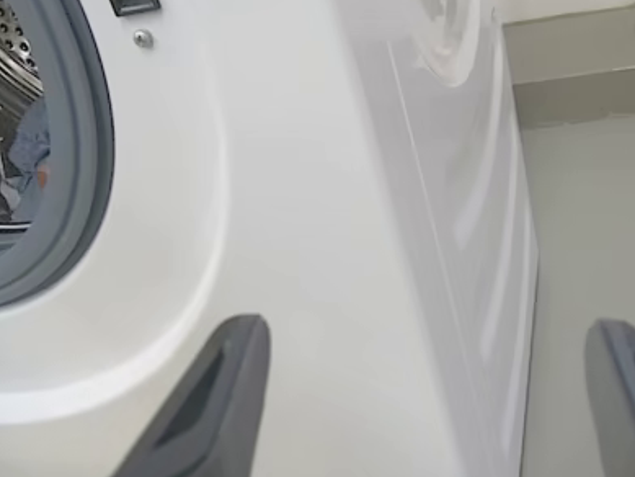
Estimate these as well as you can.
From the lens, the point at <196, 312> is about 43 cm away.
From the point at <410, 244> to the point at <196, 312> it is 12 cm.
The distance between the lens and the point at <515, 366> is 63 cm.
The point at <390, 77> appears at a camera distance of 37 cm.
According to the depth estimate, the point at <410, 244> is 38 cm from the camera.
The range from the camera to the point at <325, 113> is 34 cm.
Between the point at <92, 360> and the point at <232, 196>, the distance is 18 cm.
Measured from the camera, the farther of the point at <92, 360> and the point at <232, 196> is the point at <92, 360>.
